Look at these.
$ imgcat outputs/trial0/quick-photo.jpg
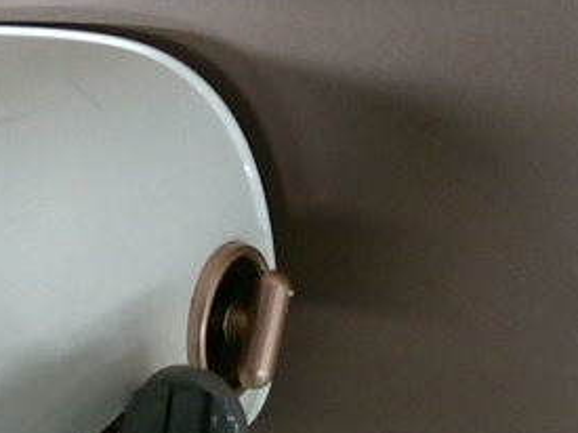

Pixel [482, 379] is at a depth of 23.2 centimeters.
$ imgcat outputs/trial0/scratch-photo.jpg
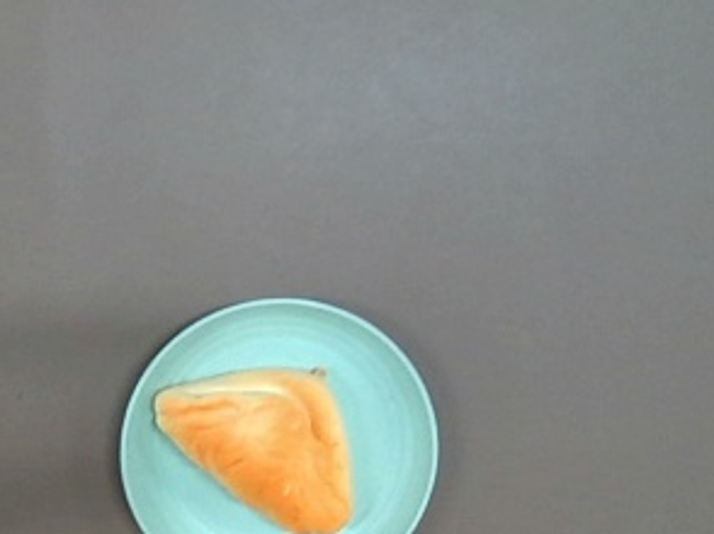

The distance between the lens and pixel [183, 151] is 57.5 centimeters.
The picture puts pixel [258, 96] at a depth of 58.0 centimeters.
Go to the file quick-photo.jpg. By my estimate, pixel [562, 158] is 20.0 centimeters from the camera.
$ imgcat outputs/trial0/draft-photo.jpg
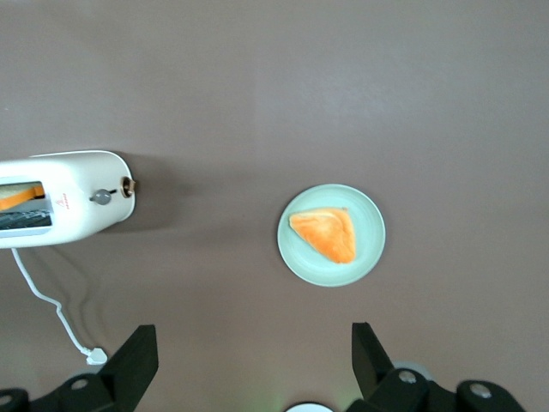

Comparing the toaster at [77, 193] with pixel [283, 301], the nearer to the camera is the toaster at [77, 193].
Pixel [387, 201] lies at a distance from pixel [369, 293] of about 19.0 centimeters.
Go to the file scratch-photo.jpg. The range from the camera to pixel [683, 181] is 62.5 centimeters.
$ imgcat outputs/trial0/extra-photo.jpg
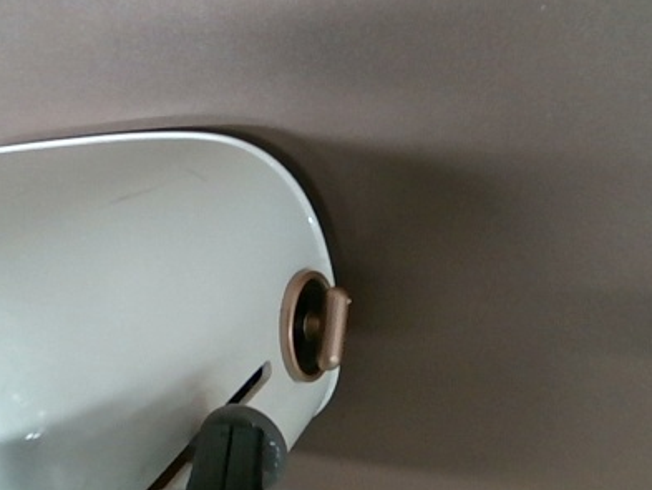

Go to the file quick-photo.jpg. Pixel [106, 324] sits 16.2 centimeters from the camera.
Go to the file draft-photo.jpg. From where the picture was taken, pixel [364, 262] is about 63.6 centimeters away.
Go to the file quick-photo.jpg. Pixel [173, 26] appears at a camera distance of 22.9 centimeters.
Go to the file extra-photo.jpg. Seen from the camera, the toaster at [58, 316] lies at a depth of 14.4 centimeters.
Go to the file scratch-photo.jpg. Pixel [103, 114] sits 56.6 centimeters from the camera.
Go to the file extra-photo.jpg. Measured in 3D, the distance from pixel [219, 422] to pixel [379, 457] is 15.9 centimeters.
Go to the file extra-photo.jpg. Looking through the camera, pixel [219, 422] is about 15.1 centimeters away.
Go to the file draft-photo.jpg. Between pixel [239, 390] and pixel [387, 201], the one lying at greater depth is pixel [239, 390].
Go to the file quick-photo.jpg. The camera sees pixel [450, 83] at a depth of 20.3 centimeters.
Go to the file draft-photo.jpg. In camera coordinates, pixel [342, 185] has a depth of 60.5 centimeters.
